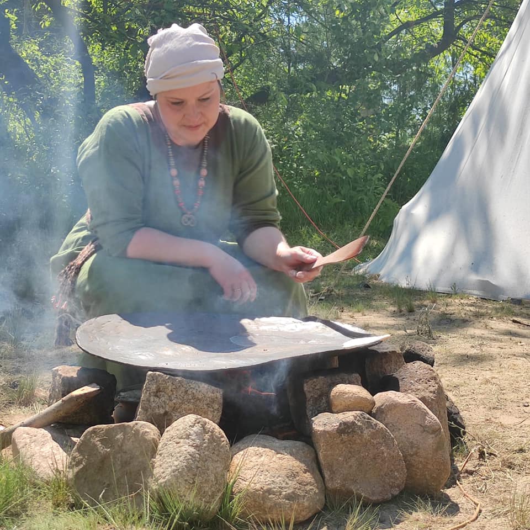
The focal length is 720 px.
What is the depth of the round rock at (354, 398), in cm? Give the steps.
Endpoints: (329, 398), (374, 399)
Real span ≈ 12.4 cm
Span in pixels = √((374 - 329)² + (399 - 398)²) = 45 px
Distance from the camera = focal length · real span / span in pixels = 720 · 12.4 / 45 = 198.4 cm
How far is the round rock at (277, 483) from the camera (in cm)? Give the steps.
Endpoints: (230, 478), (322, 479)
Real span ≈ 23.0 cm
Span in pixels = √((322 - 230)² + (479 - 478)²) = 92 px
Distance from the camera = focal length · real span / span in pixels = 720 · 23.0 / 92 = 180.0 cm
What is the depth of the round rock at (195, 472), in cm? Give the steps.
Endpoints: (209, 419), (180, 504)
Real span ≈ 21.3 cm
Span in pixels = √((209 - 180)² + (504 - 419)²) = 90 px
Distance from the camera = focal length · real span / span in pixels = 720 · 21.3 / 90 = 170.4 cm
